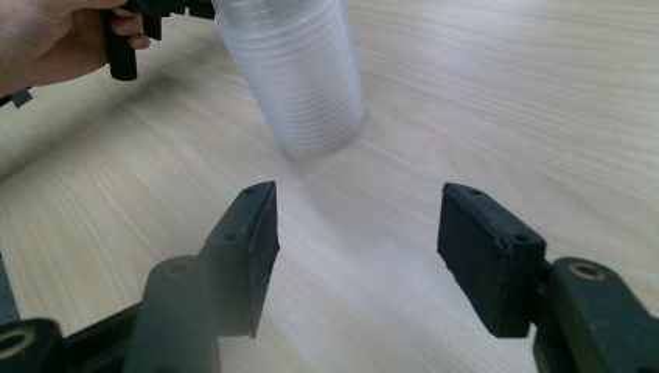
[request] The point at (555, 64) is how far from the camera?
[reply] Approx. 228 millimeters
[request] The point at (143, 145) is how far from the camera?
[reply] Approx. 294 millimeters
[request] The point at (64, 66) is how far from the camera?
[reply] Approx. 308 millimeters
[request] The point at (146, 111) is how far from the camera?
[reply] Approx. 327 millimeters
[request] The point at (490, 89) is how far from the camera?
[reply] Approx. 230 millimeters
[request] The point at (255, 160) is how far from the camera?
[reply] Approx. 247 millimeters
